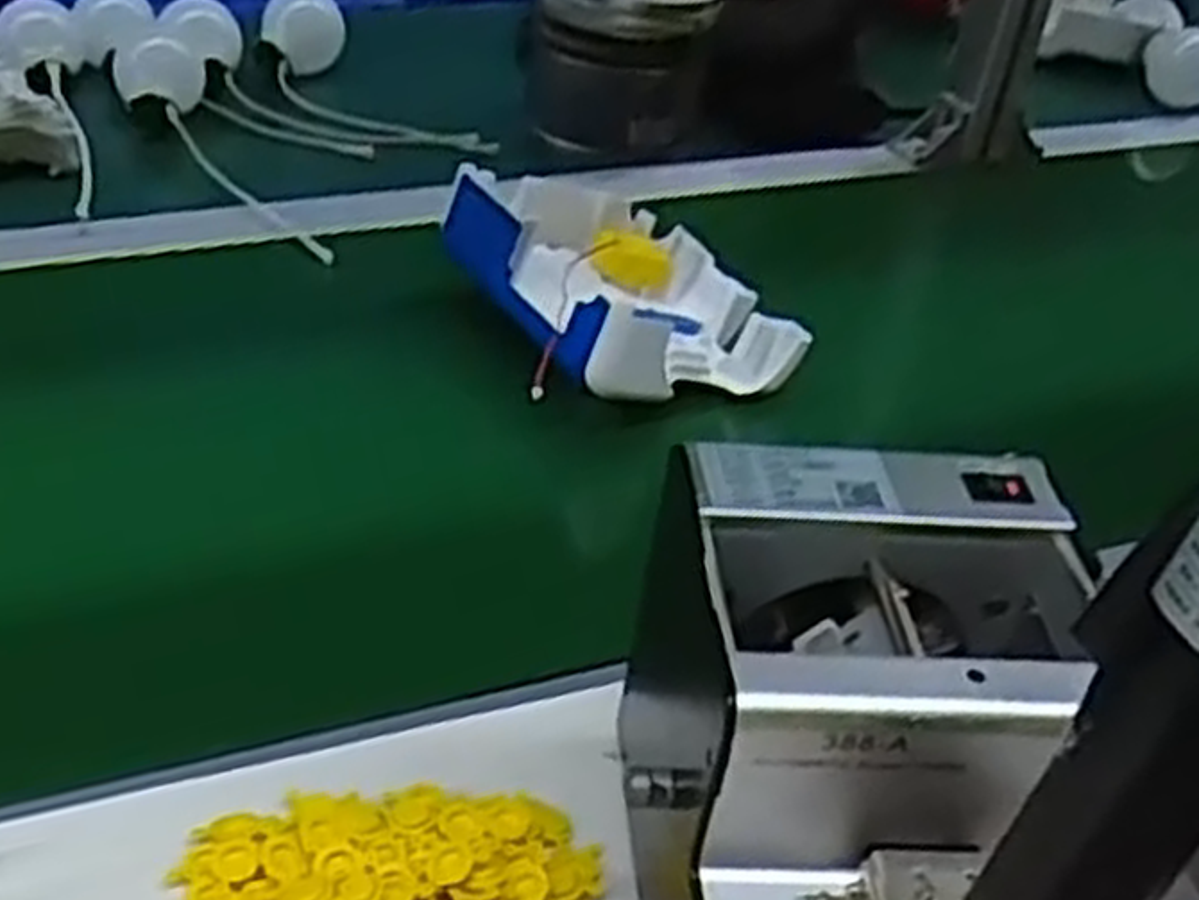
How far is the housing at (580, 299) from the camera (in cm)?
77.1
